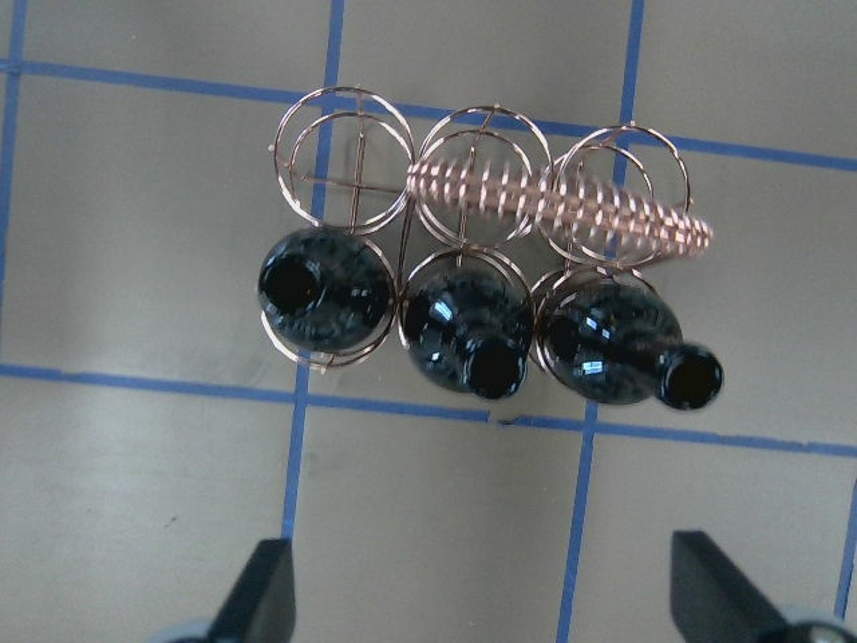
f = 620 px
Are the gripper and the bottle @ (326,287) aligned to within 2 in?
no
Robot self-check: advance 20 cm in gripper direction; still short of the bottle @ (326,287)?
no
